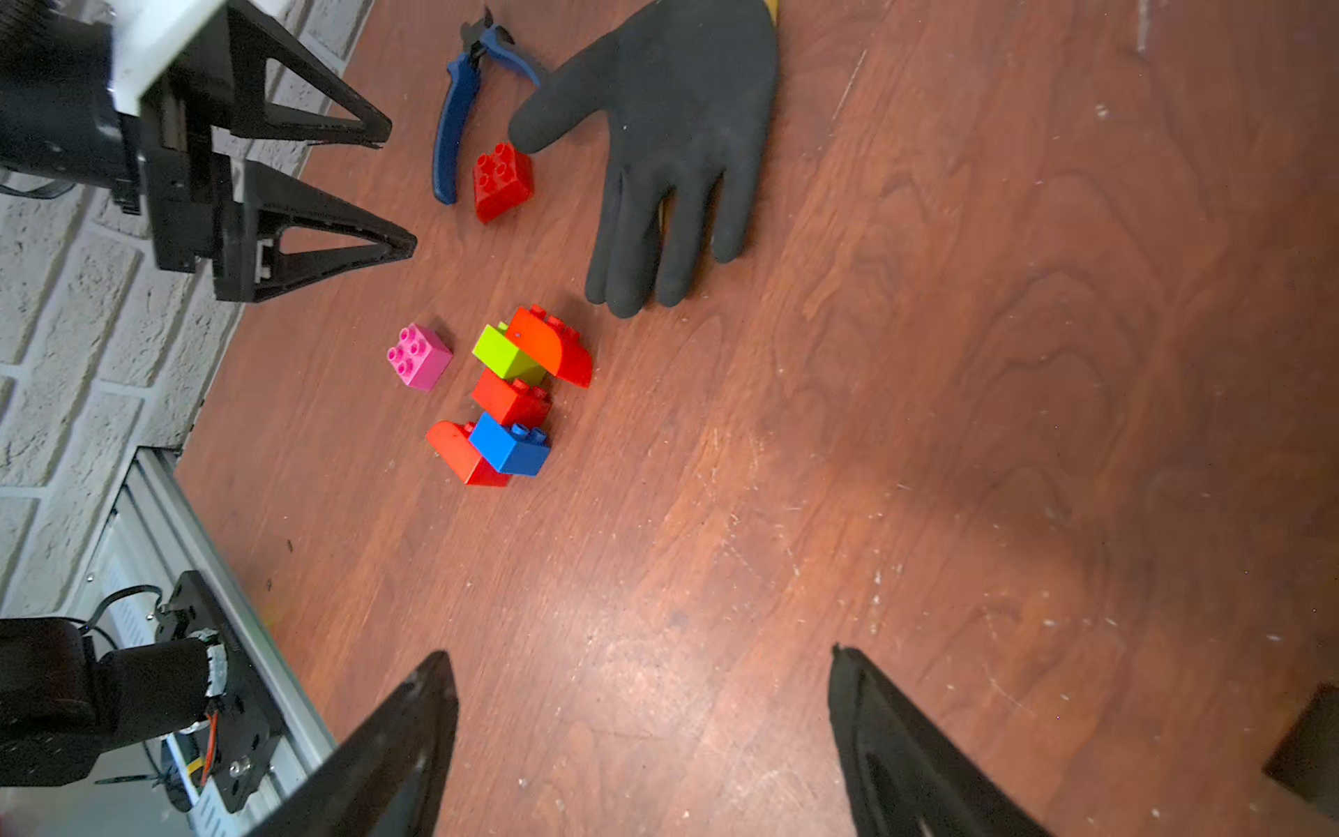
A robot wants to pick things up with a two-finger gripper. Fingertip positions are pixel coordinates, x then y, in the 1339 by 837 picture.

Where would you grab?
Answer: [[400, 412], [455, 309]]

